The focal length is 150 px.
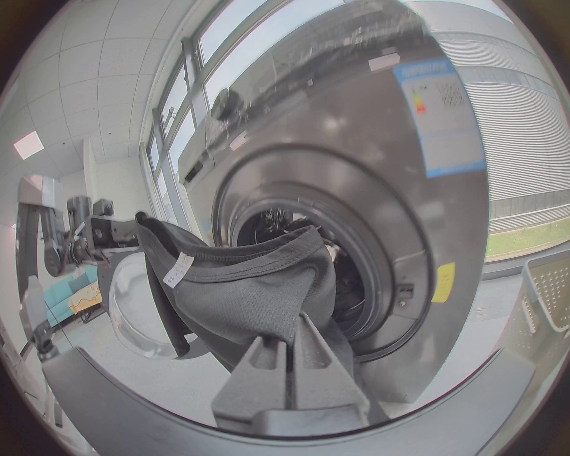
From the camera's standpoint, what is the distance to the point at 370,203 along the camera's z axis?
0.158m

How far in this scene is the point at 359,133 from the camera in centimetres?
13.0

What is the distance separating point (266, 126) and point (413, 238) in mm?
226

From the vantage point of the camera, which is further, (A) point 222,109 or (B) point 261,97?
(A) point 222,109

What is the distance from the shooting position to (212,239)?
393mm

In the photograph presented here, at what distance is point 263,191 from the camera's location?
24.3cm

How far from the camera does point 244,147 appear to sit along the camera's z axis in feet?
0.718

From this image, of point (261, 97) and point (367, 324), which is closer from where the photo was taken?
point (261, 97)

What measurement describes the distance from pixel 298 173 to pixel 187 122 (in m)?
2.117

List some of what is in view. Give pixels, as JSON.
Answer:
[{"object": "garment", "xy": [250, 290]}]

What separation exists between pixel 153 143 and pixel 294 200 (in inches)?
142.78

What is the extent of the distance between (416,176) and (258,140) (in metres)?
0.199

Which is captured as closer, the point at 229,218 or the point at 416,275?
the point at 416,275

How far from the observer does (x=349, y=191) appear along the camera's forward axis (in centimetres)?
16.7

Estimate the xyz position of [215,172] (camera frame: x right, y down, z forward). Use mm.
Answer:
(-140, -111, 283)

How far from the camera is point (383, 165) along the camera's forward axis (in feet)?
0.426

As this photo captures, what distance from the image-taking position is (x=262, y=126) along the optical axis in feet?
0.612

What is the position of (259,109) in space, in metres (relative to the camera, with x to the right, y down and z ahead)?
(-0.036, -0.161, 0.175)
